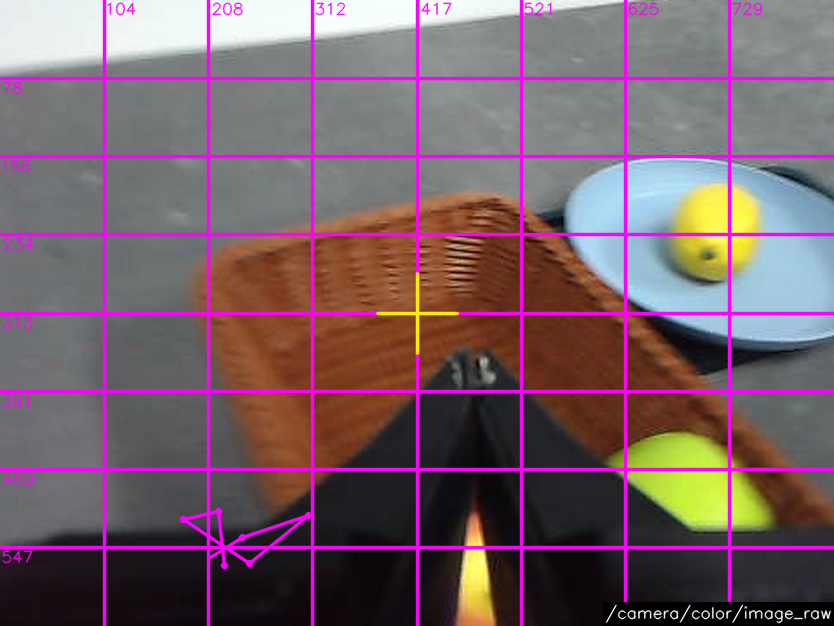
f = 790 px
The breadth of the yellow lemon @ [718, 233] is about 0.054 meters.
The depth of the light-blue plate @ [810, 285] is 0.518 meters.
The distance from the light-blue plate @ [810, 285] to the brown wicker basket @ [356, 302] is 0.294 meters.
